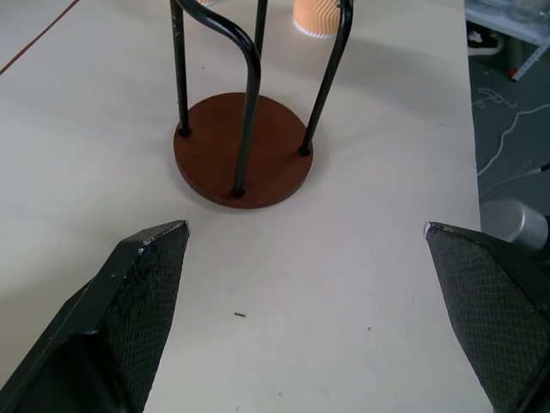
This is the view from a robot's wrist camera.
camera to pixel [312, 30] longer than camera to pixel [292, 366]? Yes or no?
Answer:
yes
Distance of pixel [382, 316] from the lens?
Answer:
approximately 210 millimetres
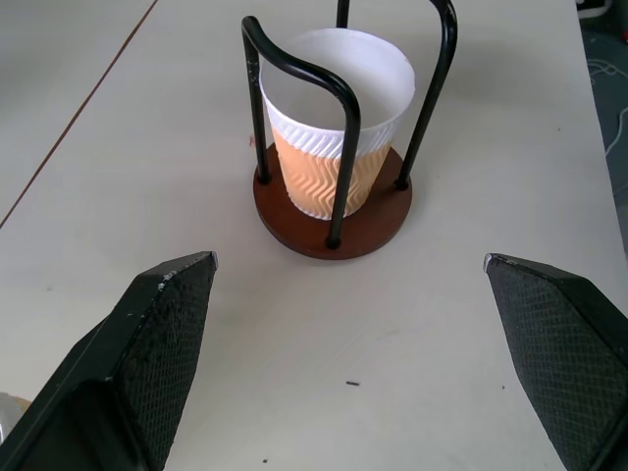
camera to pixel [371, 429] longer than camera to pixel [120, 39]? Yes or no?
Answer:
no
Distance of pixel [347, 413] from the lens?
Answer:
approximately 194 millimetres
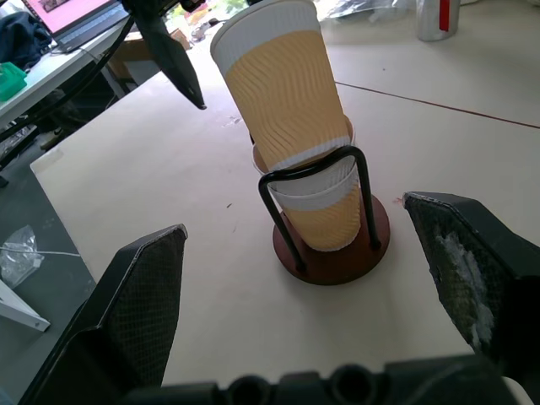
camera to pixel [334, 94] longer than camera to pixel [159, 283]? Yes or no?
Answer:
yes
Distance of pixel [88, 366] from the lens?
Answer:
approximately 58 millimetres
